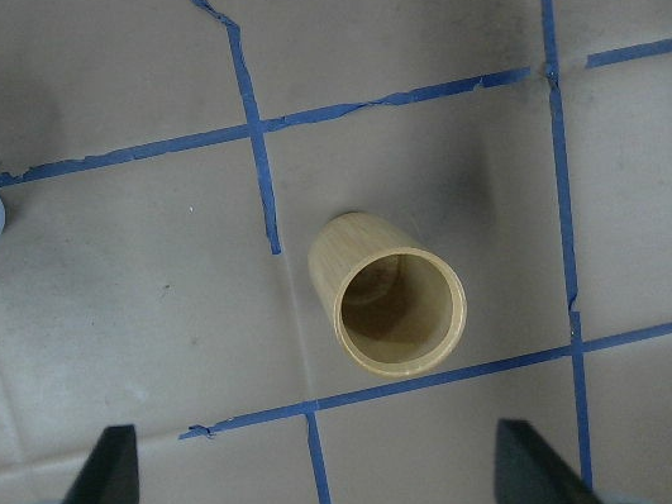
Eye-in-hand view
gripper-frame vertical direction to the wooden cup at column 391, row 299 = down
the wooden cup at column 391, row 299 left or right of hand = right
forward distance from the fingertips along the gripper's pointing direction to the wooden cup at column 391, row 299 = 291mm
